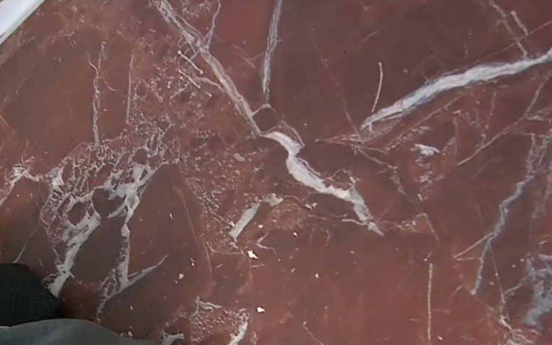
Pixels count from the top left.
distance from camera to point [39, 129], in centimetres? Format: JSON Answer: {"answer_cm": 50.0}
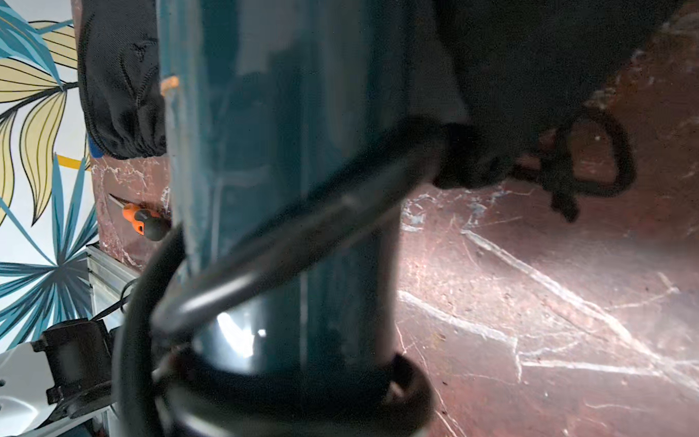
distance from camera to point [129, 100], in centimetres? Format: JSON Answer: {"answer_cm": 24.1}
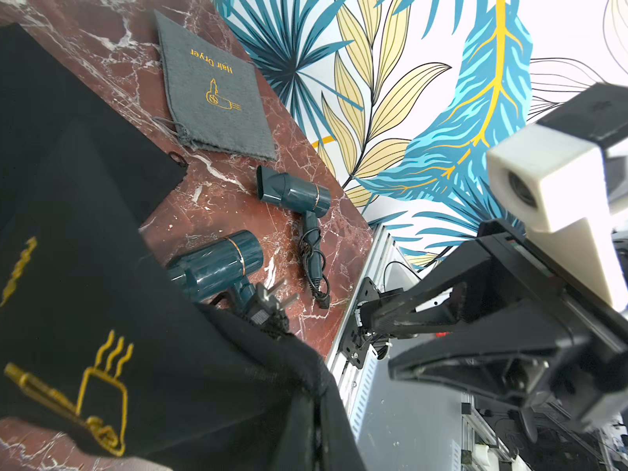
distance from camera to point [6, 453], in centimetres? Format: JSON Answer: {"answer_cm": 23.4}
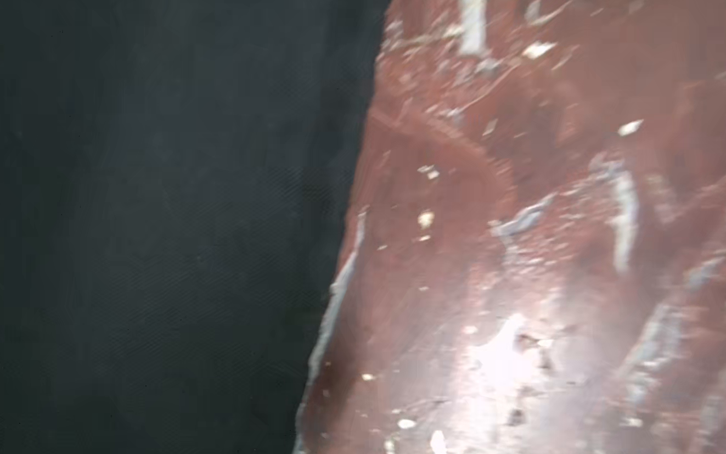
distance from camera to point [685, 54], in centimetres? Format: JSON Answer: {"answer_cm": 15.2}
